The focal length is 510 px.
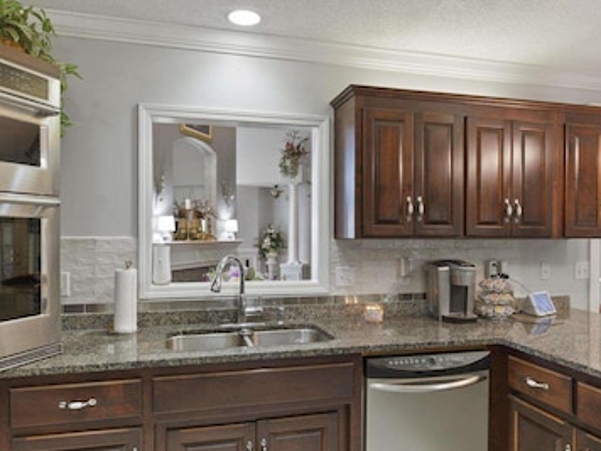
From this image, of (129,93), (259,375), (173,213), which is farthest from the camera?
(173,213)

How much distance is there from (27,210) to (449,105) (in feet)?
7.04

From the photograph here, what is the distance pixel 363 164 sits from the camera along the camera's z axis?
2.68 m

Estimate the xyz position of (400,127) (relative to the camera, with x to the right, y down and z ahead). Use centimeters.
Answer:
(54, -53, 273)

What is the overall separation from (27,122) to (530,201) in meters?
2.60

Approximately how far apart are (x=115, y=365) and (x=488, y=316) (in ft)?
6.67

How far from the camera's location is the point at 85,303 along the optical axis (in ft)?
8.51

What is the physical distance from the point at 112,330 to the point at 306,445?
1.11 metres

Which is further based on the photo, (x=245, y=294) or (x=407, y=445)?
(x=245, y=294)

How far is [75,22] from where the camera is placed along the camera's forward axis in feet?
8.29

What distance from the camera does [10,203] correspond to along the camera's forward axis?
1836 mm

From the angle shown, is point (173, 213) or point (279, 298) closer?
point (279, 298)

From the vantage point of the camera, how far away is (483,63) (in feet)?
10.5

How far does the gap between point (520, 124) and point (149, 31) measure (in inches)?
83.7

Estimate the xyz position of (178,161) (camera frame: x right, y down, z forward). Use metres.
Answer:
(-1.03, -0.55, 4.27)

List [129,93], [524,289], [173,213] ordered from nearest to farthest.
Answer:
[129,93] < [524,289] < [173,213]

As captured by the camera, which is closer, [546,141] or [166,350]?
[166,350]

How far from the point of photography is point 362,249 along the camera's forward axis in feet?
9.92

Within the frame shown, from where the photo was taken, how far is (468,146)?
112 inches

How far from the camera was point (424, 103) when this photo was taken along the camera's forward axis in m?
2.76

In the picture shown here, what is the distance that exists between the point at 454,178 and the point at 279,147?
2152mm

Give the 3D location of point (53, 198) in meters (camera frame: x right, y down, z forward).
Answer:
(-0.98, -0.11, 2.01)

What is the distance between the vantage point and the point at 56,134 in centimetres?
203
